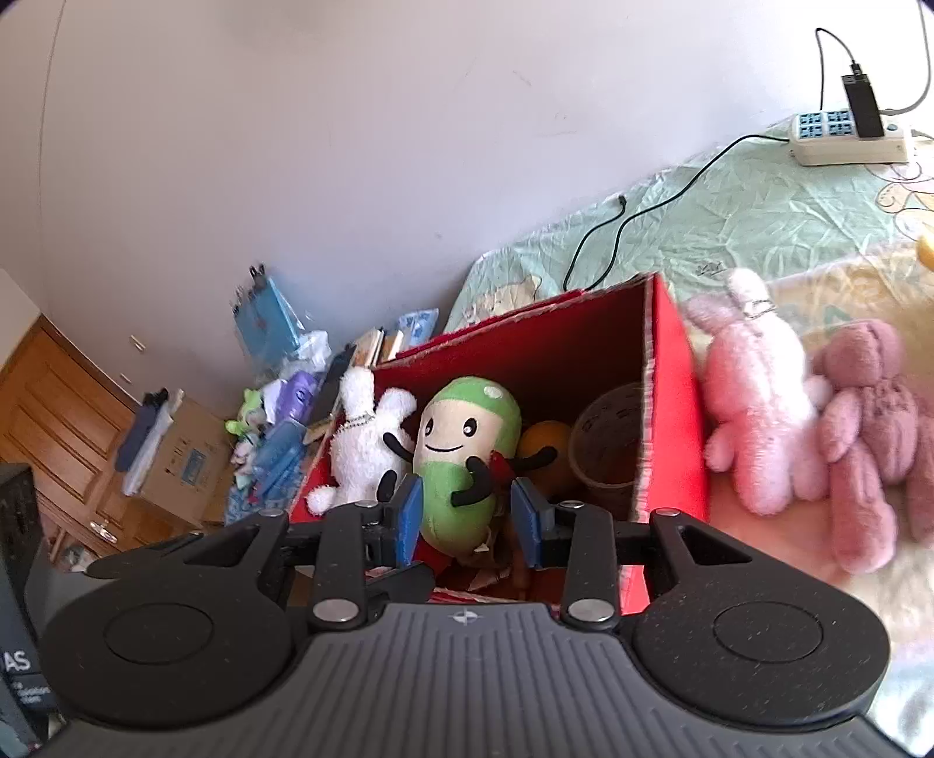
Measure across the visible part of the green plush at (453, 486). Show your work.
True size ≈ 12.6 cm
Edge pixels: (436, 548), (483, 378)
Apparent size = √((483 − 436)² + (548 − 378)²) = 176 px
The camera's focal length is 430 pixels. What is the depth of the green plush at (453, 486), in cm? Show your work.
Distance from the camera = focal length × true size / apparent size = 430 × 12.6 / 176 = 30.8 cm
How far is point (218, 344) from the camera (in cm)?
123.8
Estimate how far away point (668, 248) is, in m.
0.432
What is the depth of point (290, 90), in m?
0.562
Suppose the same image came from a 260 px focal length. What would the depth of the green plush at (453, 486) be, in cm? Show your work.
Distance from the camera = focal length × true size / apparent size = 260 × 12.6 / 176 = 18.6 cm
